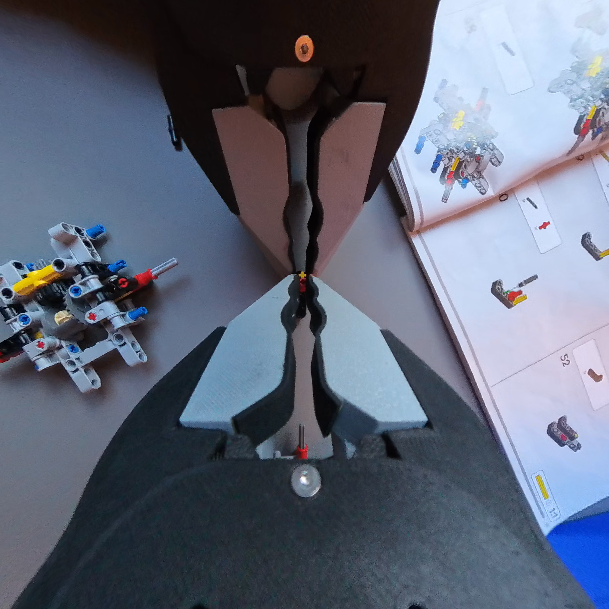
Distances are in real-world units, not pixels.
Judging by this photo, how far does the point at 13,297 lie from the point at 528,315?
321 mm

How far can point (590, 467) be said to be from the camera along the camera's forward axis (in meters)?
0.201

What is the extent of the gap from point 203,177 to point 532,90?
210 millimetres

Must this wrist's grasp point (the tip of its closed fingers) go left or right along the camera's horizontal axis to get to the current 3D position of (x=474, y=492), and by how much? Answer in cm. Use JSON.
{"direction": "right", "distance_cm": 3.5}

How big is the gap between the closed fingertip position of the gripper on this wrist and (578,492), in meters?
0.275

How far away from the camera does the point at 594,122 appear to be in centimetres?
15.3

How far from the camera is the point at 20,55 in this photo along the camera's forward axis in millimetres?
149

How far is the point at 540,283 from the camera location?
0.183 metres

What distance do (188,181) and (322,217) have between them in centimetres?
9.7

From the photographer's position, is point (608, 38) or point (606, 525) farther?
point (606, 525)

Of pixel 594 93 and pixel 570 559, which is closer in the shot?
pixel 594 93

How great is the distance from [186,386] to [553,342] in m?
0.245

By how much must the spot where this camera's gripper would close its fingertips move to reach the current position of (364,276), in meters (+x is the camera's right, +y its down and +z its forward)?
(0.042, -0.005, 0.025)

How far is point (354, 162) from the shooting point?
10.9cm

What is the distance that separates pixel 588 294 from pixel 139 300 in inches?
12.42

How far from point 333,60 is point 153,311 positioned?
0.161 meters

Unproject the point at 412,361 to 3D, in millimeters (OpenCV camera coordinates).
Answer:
(35, 18, 82)

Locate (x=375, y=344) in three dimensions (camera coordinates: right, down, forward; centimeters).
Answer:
(2.5, 1.4, 8.8)

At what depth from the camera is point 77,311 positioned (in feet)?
0.464

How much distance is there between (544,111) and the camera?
155mm

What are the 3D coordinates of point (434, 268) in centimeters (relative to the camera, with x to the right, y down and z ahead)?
(9.0, -2.5, 17.7)

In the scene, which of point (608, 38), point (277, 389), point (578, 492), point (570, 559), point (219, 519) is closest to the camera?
point (219, 519)

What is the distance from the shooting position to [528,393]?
190 millimetres

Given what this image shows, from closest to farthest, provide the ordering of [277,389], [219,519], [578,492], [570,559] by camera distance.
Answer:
[219,519] → [277,389] → [570,559] → [578,492]

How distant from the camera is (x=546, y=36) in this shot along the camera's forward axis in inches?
6.12

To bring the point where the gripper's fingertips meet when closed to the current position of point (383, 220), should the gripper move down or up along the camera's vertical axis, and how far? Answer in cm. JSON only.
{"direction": "up", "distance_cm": 4.4}

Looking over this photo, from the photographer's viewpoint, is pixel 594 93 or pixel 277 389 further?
pixel 594 93
